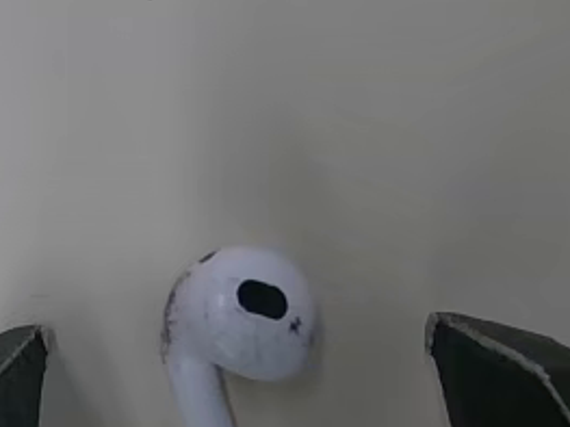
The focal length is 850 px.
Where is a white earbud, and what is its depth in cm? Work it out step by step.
Location: (232, 332)
Edges: (184, 424), (279, 254)
Span in pixels = √((279 − 184)² + (424 − 254)²) = 195 px
True span ≈ 2.3 cm
Distance from the camera = focal length × true span ÷ span in pixels = 850 × 2.3 ÷ 195 = 10.0 cm
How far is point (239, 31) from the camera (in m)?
0.095
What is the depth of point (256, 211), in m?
0.098
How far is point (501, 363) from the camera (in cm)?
8.4
